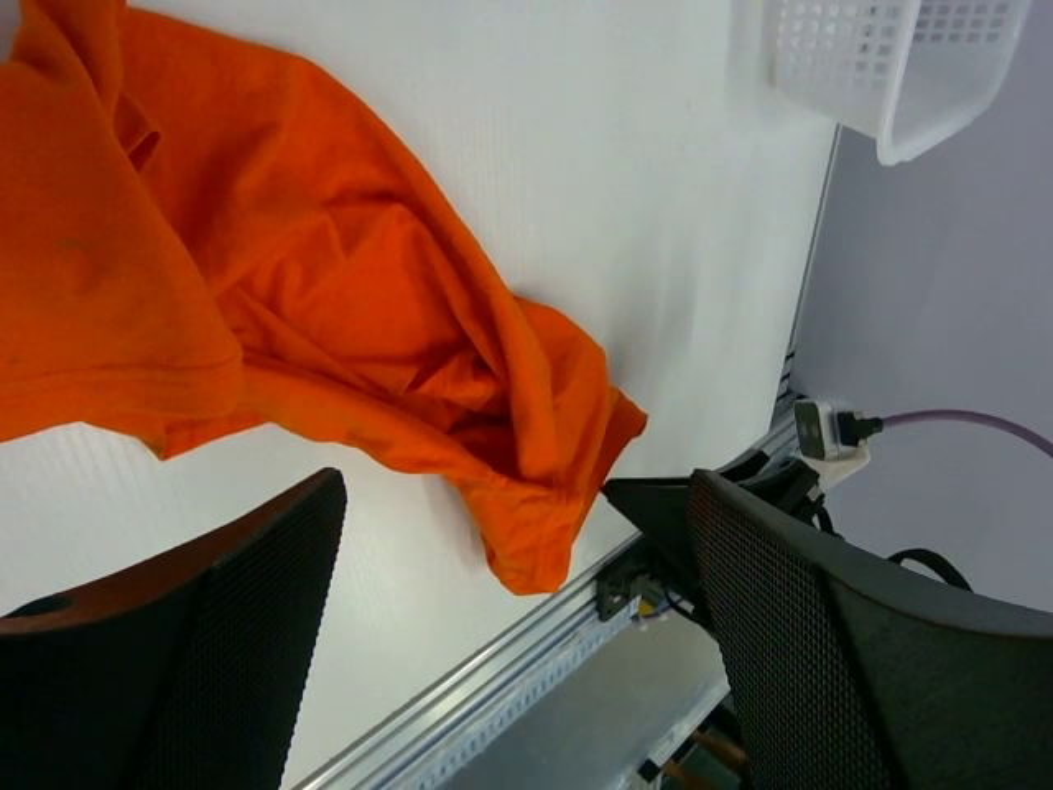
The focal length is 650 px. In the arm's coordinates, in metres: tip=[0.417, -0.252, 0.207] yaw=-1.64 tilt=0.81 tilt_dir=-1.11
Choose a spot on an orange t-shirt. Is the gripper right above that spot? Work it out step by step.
Orange t-shirt: pixel (232, 255)
Spot straight below the gripper: (224, 288)
Offset right in the picture ≈ 0.001 m
Offset up in the picture ≈ 0.016 m
Picture right, in the arm's axes = (cos(yaw), sin(yaw)) = (cos(-1.64), sin(-1.64)) = (-0.069, -0.998)
Picture up, in the arm's axes = (-sin(yaw), cos(yaw)) = (0.998, -0.069)
Move = offset right × picture right + offset up × picture up = 0.001 × (-0.069, -0.998) + 0.016 × (0.998, -0.069) = (0.016, -0.002) m
Goal = tip + move = (0.417, -0.252) + (0.016, -0.002) = (0.433, -0.254) m
Distance to move = √(0.016² + (-0.002)²) = 0.016 m
Lined up (within 0.02 m)? 0.016 < 0.02, so yes
